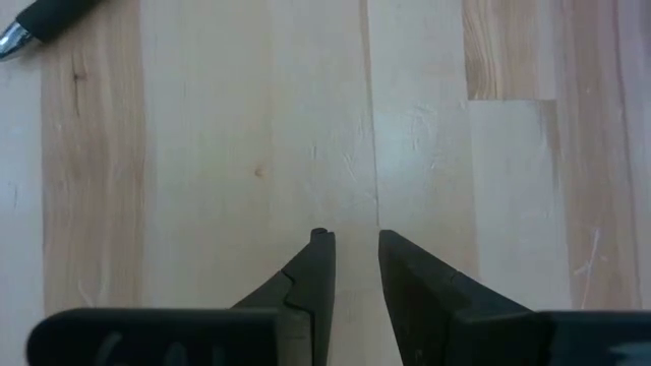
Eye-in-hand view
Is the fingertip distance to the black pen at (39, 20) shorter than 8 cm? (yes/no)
No.

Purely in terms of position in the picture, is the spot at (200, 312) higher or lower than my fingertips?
Lower.

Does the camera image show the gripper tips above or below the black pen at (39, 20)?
Below.

